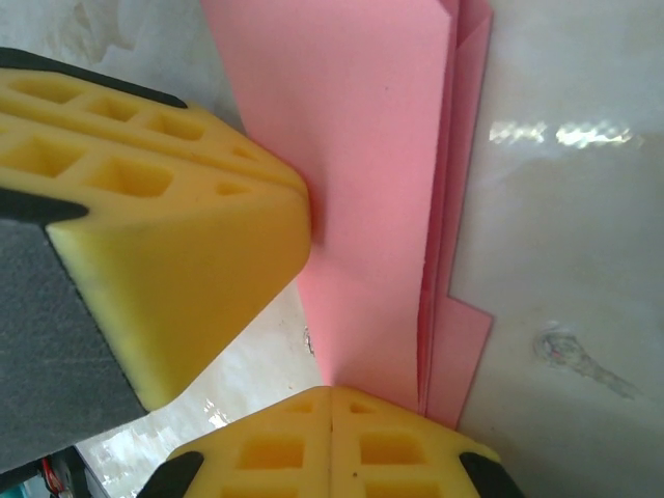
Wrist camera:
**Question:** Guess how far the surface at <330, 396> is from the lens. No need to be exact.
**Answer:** Maybe 8 cm.

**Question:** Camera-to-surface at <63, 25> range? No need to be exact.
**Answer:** Its depth is about 15 cm.

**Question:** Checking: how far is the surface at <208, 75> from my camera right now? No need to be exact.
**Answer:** Somewhere near 10 cm.

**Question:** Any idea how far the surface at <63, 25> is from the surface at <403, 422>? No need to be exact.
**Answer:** Roughly 18 cm.

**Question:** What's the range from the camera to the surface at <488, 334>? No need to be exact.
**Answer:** Maybe 7 cm.

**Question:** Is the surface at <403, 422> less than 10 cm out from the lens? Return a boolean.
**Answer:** true

